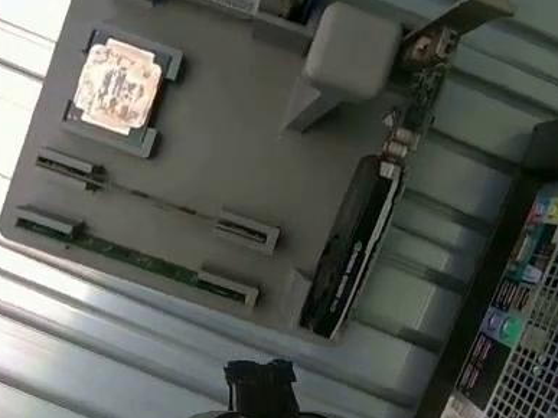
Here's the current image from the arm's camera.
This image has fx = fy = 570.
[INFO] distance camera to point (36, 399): 33.9 centimeters
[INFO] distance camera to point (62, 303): 33.9 centimeters
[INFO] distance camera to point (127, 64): 31.5 centimeters
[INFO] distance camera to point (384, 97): 34.2 centimeters
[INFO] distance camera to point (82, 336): 34.0 centimeters
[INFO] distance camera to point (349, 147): 34.2 centimeters
